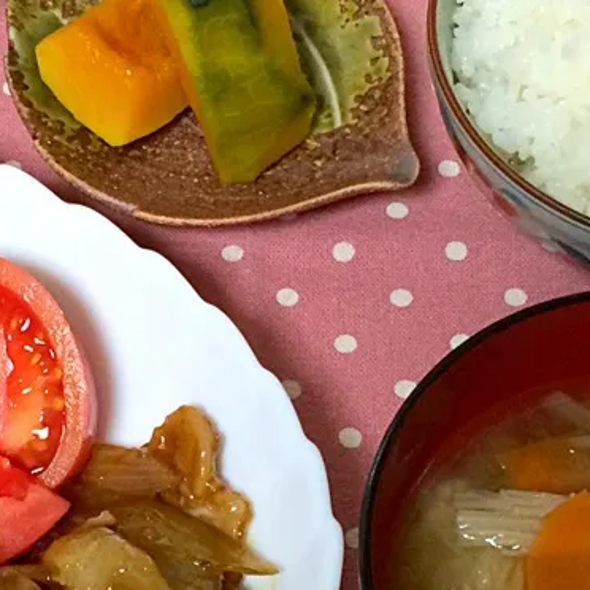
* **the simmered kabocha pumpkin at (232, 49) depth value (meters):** 0.549
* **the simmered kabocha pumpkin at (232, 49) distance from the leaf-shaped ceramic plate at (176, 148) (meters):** 0.035
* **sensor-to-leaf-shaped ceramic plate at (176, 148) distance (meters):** 0.569
